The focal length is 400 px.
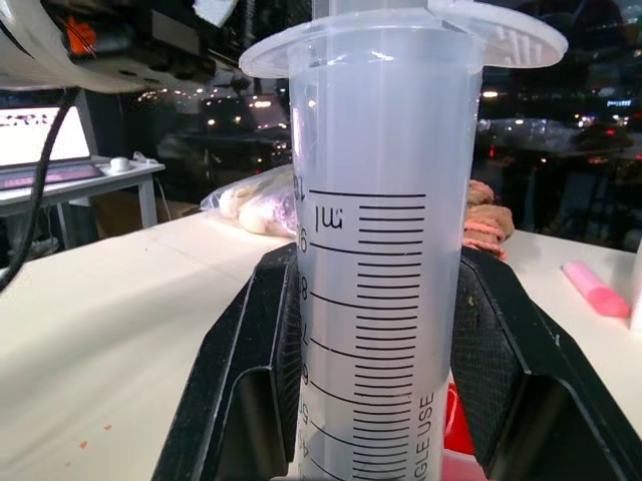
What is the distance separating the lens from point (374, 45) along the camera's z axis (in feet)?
0.212

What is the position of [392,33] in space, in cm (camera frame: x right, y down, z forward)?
(1.3, -3.4, 6.4)

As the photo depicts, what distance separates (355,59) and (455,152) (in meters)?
0.024

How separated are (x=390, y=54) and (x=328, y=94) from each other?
0.012m

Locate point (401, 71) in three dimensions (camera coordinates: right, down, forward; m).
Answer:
(0.014, -0.028, 0.065)

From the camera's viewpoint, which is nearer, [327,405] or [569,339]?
[569,339]

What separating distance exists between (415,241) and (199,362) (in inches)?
1.66

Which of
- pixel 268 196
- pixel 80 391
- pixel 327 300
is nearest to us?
pixel 327 300

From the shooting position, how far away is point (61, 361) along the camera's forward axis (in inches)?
14.25

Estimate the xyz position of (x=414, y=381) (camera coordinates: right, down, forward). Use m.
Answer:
(0.020, 0.028, 0.080)

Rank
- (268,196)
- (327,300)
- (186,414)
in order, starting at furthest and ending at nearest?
1. (268,196)
2. (327,300)
3. (186,414)

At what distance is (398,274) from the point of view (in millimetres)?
72

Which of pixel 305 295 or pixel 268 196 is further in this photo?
pixel 268 196

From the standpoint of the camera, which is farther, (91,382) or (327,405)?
(91,382)

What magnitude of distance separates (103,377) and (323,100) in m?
0.357

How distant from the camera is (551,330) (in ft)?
0.206

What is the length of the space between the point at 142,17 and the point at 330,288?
0.097 meters

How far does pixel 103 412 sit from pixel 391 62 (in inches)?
13.30

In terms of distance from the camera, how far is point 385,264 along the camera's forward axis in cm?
7.2

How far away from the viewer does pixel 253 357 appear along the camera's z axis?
0.061 m

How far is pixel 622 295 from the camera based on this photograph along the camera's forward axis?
1.440 ft

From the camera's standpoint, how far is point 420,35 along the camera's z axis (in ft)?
0.209

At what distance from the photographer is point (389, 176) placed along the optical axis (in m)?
0.068
